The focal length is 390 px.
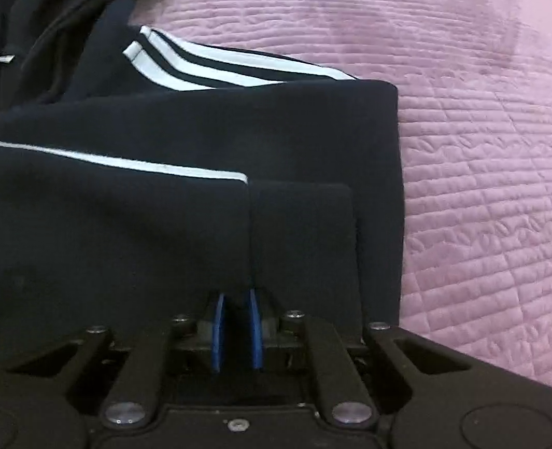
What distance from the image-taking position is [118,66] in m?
0.21

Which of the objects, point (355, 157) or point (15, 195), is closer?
point (15, 195)

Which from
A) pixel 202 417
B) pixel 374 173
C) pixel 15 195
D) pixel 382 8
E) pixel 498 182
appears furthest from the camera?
pixel 382 8

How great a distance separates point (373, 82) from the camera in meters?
0.22

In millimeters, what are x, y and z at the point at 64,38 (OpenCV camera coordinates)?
(-136, -121, 203)

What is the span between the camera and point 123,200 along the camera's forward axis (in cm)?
13.8

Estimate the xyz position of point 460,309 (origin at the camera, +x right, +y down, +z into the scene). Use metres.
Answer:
(0.103, 0.048, 0.194)

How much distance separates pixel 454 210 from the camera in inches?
8.72

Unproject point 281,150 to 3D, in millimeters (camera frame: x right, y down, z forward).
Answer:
(3, -37, 191)

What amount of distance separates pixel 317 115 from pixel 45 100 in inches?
6.51

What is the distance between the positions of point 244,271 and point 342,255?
40 mm

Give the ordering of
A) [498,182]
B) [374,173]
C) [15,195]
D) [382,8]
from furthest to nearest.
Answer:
[382,8]
[498,182]
[374,173]
[15,195]

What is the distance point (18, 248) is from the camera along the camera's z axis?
129 millimetres

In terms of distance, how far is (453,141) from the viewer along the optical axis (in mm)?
246

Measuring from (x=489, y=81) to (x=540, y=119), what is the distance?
6.0 centimetres

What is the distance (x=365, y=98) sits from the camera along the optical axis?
0.686 feet

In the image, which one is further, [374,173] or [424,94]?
[424,94]

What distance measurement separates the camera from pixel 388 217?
0.599 feet

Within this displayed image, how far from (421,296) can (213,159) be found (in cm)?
12.9

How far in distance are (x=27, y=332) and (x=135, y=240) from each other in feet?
0.19

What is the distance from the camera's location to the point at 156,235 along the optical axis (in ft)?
0.46

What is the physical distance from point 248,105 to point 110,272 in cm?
11.1

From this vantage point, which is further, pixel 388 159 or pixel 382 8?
pixel 382 8
